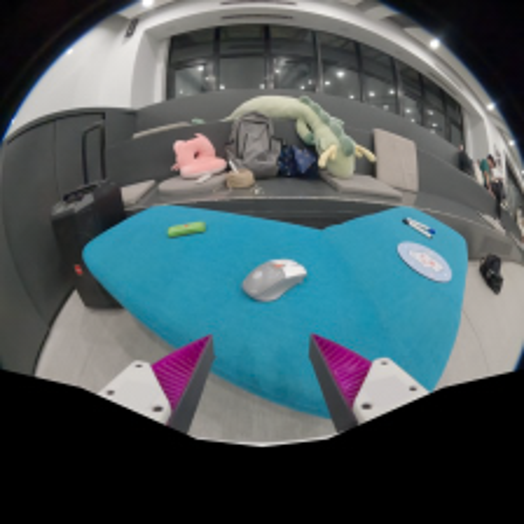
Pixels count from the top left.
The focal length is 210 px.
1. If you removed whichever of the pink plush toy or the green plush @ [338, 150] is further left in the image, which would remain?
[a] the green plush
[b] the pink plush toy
a
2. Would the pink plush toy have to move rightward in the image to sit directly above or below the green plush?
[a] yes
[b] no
a
